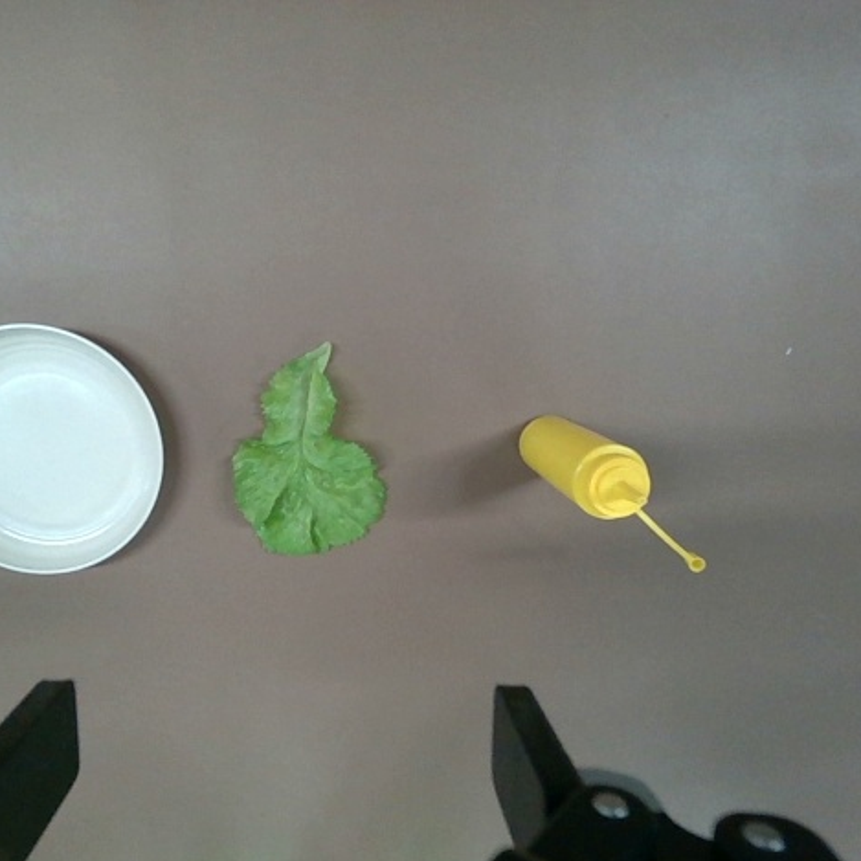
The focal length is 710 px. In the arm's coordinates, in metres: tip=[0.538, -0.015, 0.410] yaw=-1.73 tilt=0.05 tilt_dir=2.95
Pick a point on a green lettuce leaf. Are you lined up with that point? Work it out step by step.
Green lettuce leaf: pixel (311, 494)
Spot straight below the gripper: (320, 434)
Offset right in the image ≈ -0.008 m
Offset up in the image ≈ -0.050 m
Image right, in the arm's axes = (cos(yaw), sin(yaw)) = (cos(-1.73), sin(-1.73)) = (-0.159, -0.987)
Image up, in the arm's axes = (-sin(yaw), cos(yaw)) = (0.987, -0.159)
Move = offset right * image right + offset up * image up = -0.008 * (-0.159, -0.987) + (-0.050) * (0.987, -0.159) = (-0.048, 0.016) m
Target = tip + move = (0.538, -0.015) + (-0.048, 0.016) = (0.490, 0.001) m
Length of the move = sqrt((-0.048)^2 + 0.016^2) = 0.051 m
Lined up (within 0.02 m)? 0.051 >= 0.02, so no
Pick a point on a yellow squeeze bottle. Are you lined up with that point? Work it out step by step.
Yellow squeeze bottle: pixel (593, 469)
Spot straight below the gripper: (320, 434)
Offset right in the image ≈ 0.169 m
Offset up in the image ≈ -0.004 m
Image right, in the arm's axes = (cos(yaw), sin(yaw)) = (cos(-1.73), sin(-1.73)) = (-0.159, -0.987)
Image up, in the arm's axes = (-sin(yaw), cos(yaw)) = (0.987, -0.159)
Move = offset right * image right + offset up * image up = 0.169 * (-0.159, -0.987) + (-0.004) * (0.987, -0.159) = (-0.031, -0.166) m
Target = tip + move = (0.538, -0.015) + (-0.031, -0.166) = (0.507, -0.181) m
Length of the move = sqrt((-0.031)^2 + (-0.166)^2) = 0.169 m
Lined up (within 0.02 m)? 0.169 >= 0.02, so no
